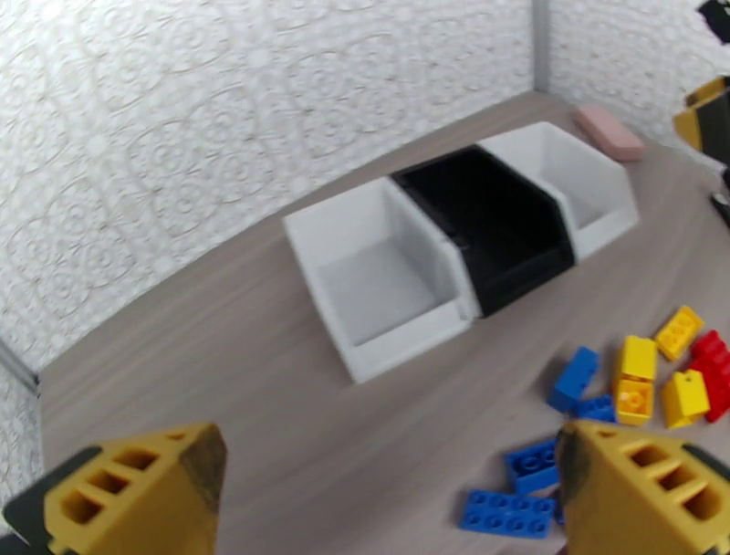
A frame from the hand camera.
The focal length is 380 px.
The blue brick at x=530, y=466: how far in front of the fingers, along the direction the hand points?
8.0 cm.
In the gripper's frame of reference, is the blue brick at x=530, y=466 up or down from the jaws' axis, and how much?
Down by 15.3 cm.
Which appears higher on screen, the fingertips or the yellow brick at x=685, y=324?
The yellow brick at x=685, y=324.
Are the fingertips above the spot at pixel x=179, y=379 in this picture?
No.
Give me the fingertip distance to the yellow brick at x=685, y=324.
35.5 cm.
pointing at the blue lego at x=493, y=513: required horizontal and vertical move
Right by 7.4 cm, down by 16.6 cm.
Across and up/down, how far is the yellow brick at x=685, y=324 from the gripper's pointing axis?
Right by 30.1 cm, down by 9.7 cm.
